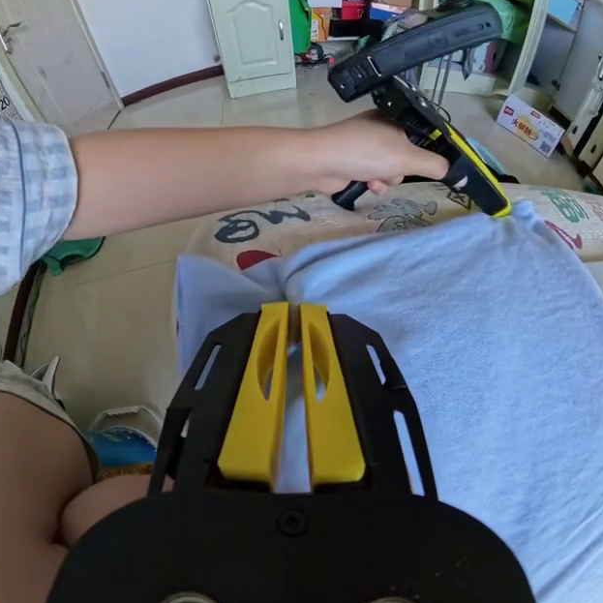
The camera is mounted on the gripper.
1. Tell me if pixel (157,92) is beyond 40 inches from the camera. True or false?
true
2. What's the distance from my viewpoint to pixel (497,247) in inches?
9.5
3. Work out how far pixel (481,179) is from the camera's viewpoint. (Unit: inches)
9.0
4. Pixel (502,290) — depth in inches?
8.7
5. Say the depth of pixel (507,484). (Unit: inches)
6.0
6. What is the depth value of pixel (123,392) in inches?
32.9
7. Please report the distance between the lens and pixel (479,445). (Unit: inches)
6.7
